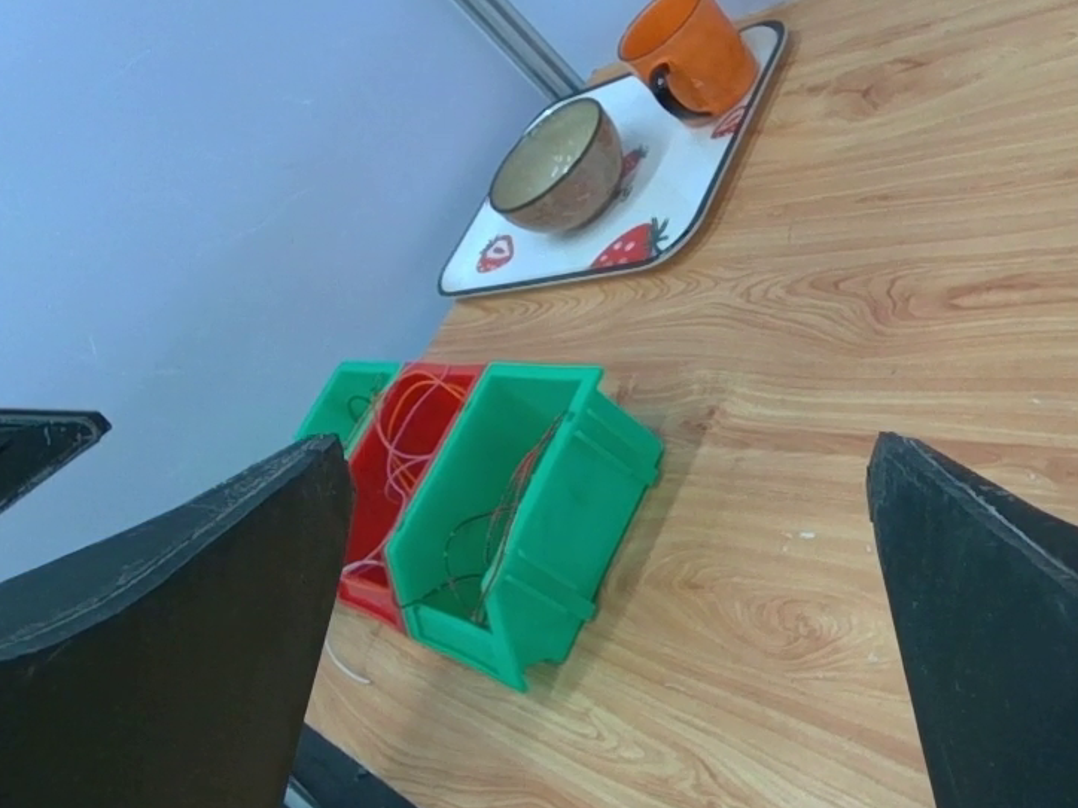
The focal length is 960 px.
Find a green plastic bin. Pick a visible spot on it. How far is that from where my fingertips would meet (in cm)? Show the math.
Where the fingertips would meet: at (606, 464), depth: about 14.9 cm
Green plastic bin: at (506, 627), depth: about 51.6 cm
Ahead = object depth - fingertip depth = 51.6 - 14.9 = 36.7 cm
Right of the fingertips: about -5.5 cm
Down from the fingertips: about 13.0 cm
Straight-line distance = sqrt(ahead^2 + right^2 + down^2) = sqrt(36.7^2 + (-5.5)^2 + 13.0^2) = 39.3 cm
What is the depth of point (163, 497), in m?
0.837
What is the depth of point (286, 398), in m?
0.906
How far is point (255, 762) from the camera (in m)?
0.112
